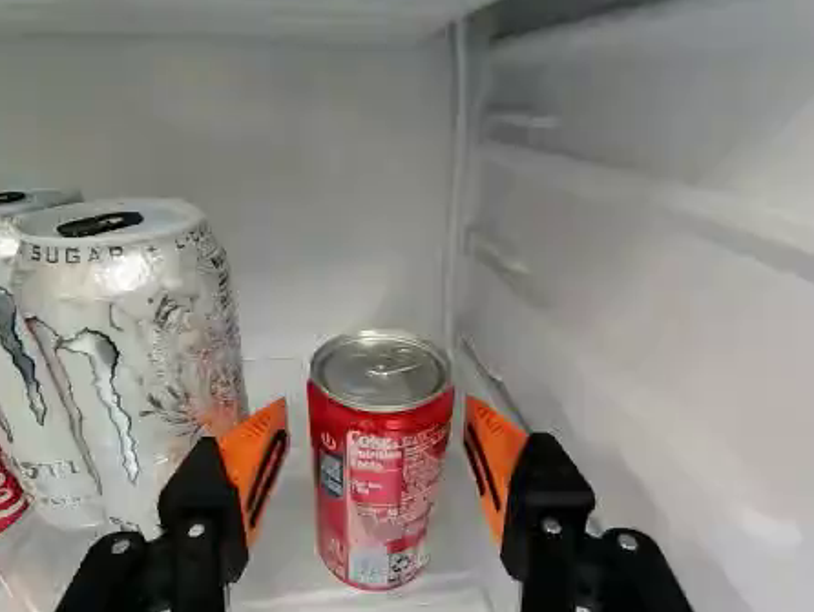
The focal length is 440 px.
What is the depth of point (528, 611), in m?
0.101
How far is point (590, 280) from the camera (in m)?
0.217
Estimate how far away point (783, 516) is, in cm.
13.4
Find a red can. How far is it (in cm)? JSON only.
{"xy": [380, 384], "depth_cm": 15.8}
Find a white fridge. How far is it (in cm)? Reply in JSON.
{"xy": [656, 214], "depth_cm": 17.3}
